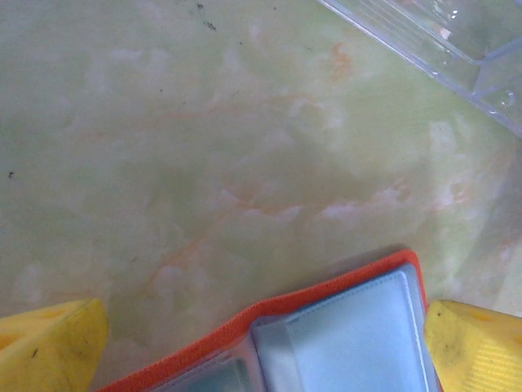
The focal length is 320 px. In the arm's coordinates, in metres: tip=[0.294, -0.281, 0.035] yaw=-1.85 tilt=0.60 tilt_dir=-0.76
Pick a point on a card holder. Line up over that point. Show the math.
Card holder: at (350, 344)
Where the gripper would land: (246, 278)
Offset right in the picture: about 0.037 m
Offset up in the picture: about -0.025 m
Picture right, in the arm's axes = (cos(yaw), sin(yaw)) = (cos(-1.85), sin(-1.85)) = (-0.276, -0.961)
Picture up, in the arm's axes = (-sin(yaw), cos(yaw)) = (0.961, -0.276)
Move = offset right * picture right + offset up * picture up = 0.037 * (-0.276, -0.961) + (-0.025) * (0.961, -0.276) = (-0.034, -0.029) m
Goal = tip + move = (0.294, -0.281) + (-0.034, -0.029) = (0.260, -0.310) m
Length of the move = sqrt((-0.034)^2 + (-0.029)^2) = 0.045 m
Already lined up (within 0.02 m)? 0.045 >= 0.02, so no
